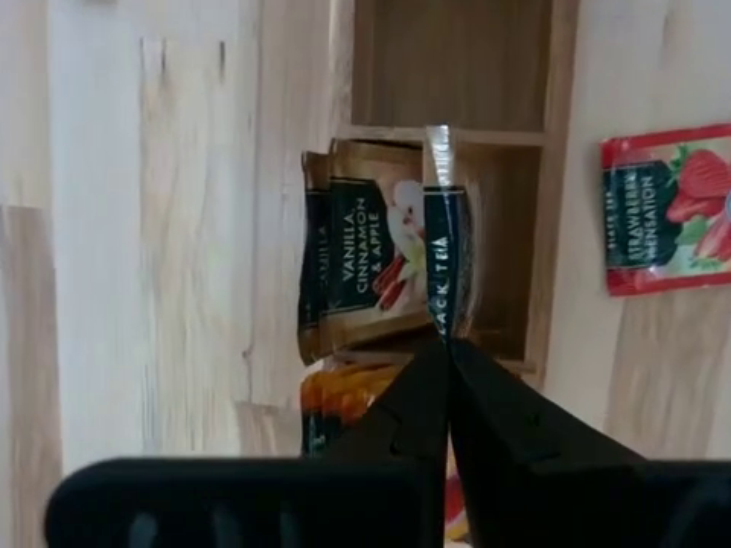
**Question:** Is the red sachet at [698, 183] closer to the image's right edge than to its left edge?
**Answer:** yes

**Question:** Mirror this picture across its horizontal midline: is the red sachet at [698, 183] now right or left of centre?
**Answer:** right

